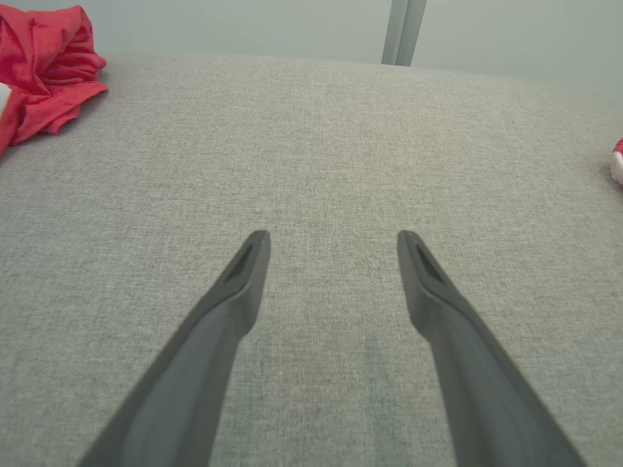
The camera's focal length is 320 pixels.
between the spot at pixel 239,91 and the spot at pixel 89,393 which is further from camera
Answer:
When the spot at pixel 239,91 and the spot at pixel 89,393 are compared by camera distance, the farther is the spot at pixel 239,91.
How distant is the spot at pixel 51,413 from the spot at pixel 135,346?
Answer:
From the spot at pixel 135,346 to the spot at pixel 51,413 it is 0.036 meters.
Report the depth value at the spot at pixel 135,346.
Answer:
The spot at pixel 135,346 has a depth from the camera of 0.137 meters.
